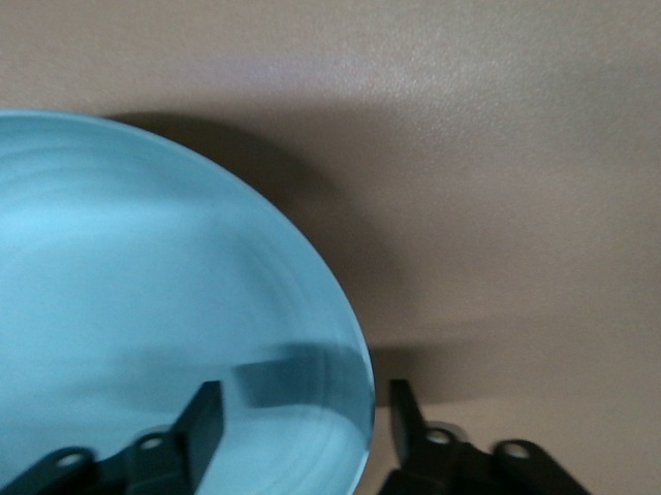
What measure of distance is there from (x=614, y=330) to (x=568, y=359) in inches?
0.77

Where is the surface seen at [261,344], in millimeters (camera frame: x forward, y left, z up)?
(148, 26, -36)

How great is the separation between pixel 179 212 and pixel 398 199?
0.074m

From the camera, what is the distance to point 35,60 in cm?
12.5

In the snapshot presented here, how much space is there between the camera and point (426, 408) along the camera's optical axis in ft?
0.540

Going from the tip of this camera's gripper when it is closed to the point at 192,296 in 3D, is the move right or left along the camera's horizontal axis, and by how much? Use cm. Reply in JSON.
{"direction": "left", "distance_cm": 4.0}

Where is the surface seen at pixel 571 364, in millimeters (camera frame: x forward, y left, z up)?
(156, -94, -45)

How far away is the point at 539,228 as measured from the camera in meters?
0.139

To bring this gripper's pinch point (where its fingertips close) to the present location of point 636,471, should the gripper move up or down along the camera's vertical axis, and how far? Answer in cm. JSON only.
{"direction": "down", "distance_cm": 3.7}

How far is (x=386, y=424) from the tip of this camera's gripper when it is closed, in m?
0.036

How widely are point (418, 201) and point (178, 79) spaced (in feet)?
0.288

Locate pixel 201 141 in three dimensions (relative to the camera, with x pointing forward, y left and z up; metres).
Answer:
(0.133, 0.044, 0.036)

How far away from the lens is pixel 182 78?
12.6cm

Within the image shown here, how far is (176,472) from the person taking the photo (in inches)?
3.64

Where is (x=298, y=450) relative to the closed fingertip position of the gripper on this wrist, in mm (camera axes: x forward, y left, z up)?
(-9, 2, -19)

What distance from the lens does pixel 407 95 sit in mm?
126

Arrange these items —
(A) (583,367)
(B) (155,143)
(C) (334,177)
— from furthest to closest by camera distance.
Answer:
(A) (583,367) > (C) (334,177) > (B) (155,143)

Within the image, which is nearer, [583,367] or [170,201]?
[170,201]

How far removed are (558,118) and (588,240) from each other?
0.045 meters

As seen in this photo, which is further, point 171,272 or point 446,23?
point 171,272

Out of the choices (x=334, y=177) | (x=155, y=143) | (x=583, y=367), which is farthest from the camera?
(x=583, y=367)

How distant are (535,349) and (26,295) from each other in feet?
0.631

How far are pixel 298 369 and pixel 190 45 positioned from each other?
0.380 feet

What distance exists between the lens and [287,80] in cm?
12.6

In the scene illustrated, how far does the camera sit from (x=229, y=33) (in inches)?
4.78

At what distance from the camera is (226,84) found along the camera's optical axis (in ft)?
0.414
